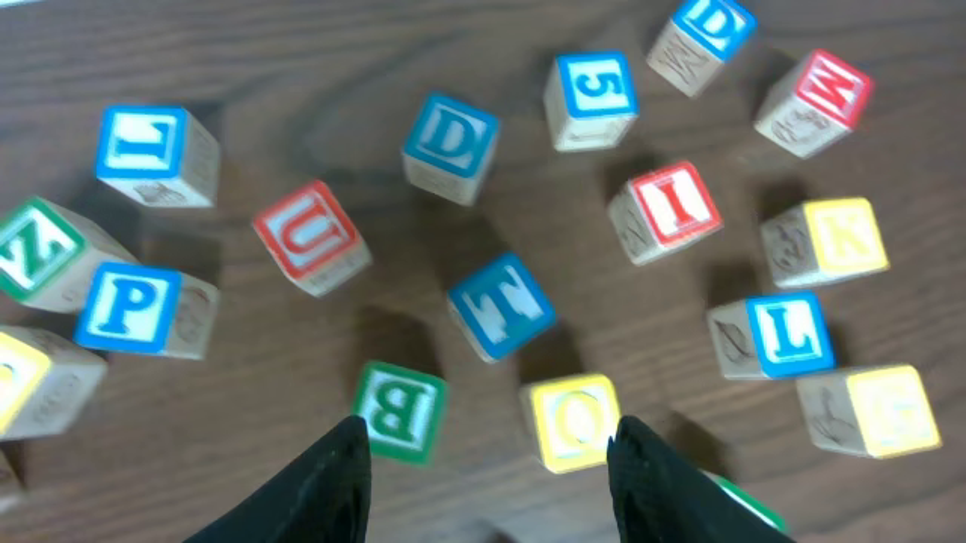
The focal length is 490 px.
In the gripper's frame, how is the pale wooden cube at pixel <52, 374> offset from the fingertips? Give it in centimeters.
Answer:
14.7 centimeters left, 3.2 centimeters down and 6.2 centimeters forward
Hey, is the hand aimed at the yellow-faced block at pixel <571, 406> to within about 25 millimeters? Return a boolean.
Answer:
false
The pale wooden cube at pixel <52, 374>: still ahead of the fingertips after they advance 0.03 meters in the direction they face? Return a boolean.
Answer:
true
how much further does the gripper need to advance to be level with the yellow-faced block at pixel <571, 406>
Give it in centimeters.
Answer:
6.2 centimeters
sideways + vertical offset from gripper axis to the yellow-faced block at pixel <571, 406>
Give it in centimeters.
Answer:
3.0 centimeters right and 4.5 centimeters down
